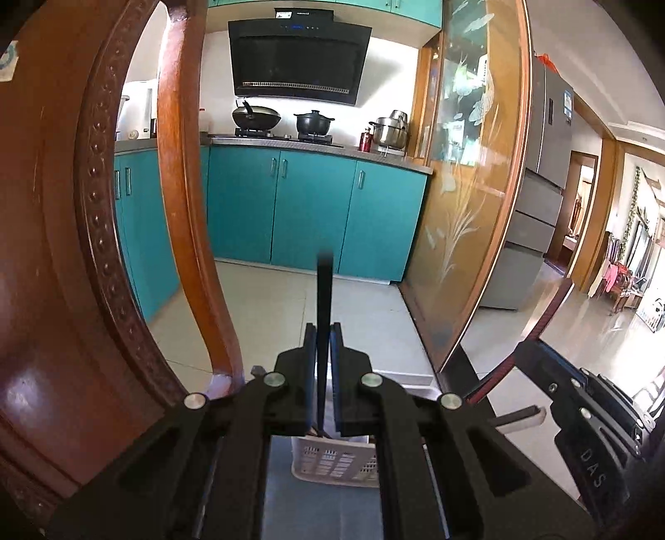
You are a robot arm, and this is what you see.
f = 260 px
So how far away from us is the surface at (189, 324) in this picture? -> 104.4 centimetres
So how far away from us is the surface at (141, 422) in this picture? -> 11.7 centimetres
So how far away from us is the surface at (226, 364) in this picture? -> 27.5 centimetres
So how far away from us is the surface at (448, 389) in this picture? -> 90.2 centimetres
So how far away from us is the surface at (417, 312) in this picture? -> 132.7 centimetres
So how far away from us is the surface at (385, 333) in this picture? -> 122.1 centimetres
